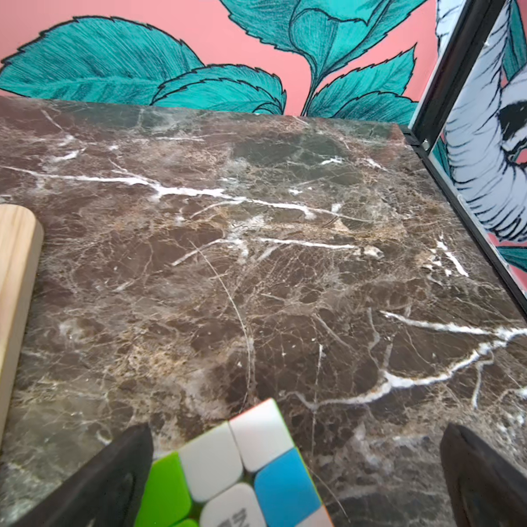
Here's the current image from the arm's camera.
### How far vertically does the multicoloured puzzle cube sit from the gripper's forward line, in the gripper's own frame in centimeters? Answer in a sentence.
To bring the jaws onto the multicoloured puzzle cube vertically in the wrist view, the gripper should travel 1.5 centimetres down.

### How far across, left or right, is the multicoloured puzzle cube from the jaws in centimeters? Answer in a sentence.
The sideways correction needed to align the end effector with the multicoloured puzzle cube is 2.0 centimetres to the left.

